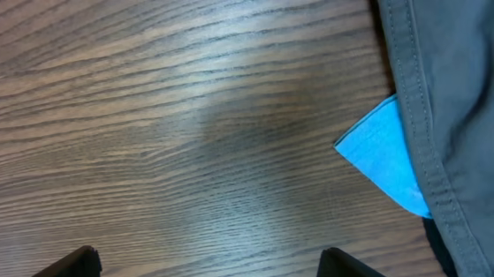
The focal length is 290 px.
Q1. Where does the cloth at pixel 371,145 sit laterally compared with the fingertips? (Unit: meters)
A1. right 0.097

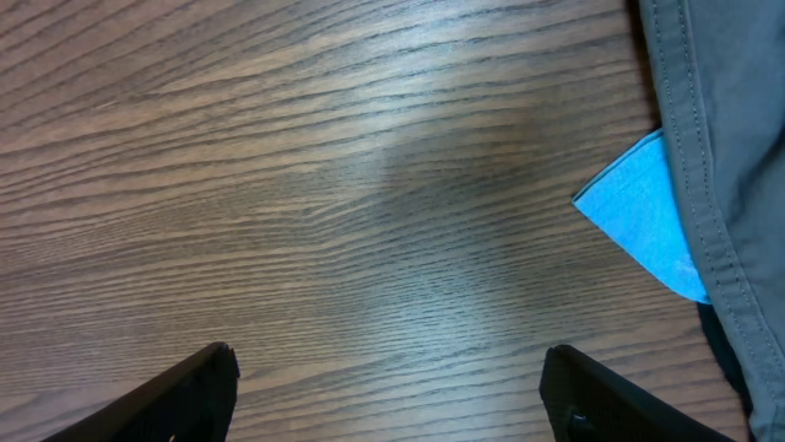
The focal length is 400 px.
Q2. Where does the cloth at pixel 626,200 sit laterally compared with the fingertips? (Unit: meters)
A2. right 0.101

